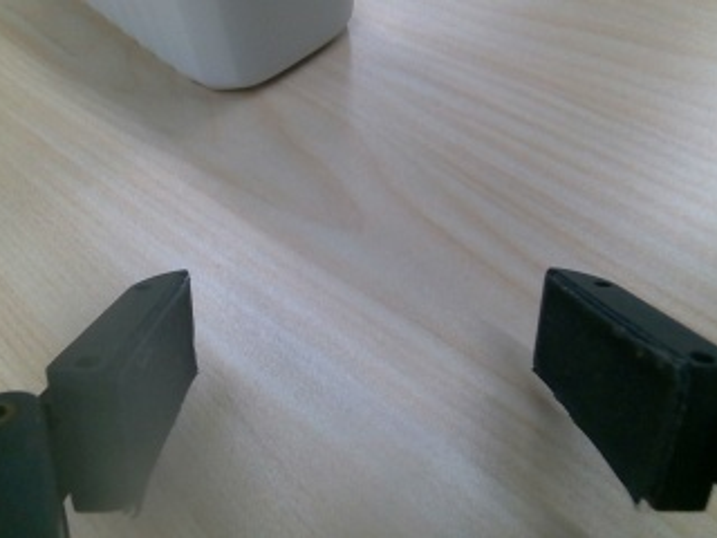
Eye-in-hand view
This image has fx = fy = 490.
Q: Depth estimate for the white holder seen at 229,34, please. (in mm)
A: 140 mm
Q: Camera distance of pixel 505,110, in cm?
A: 15.9 cm
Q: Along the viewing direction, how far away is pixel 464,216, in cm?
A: 13.8 cm
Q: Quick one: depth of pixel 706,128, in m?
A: 0.157 m
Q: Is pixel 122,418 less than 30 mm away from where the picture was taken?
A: nope
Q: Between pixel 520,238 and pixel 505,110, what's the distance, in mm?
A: 49 mm
